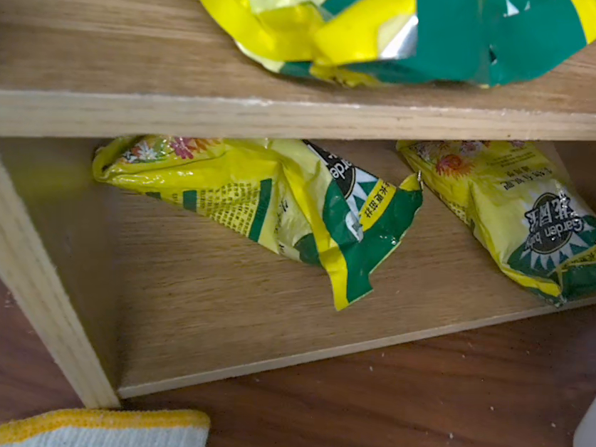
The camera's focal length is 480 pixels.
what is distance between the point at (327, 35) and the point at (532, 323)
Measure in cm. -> about 26.4 cm
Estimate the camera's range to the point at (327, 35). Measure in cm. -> about 8.2 cm
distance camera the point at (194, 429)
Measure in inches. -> about 9.1 in
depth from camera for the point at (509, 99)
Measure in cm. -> about 12.6 cm
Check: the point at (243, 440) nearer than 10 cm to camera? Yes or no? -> no
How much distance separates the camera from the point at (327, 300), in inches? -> about 10.2 in
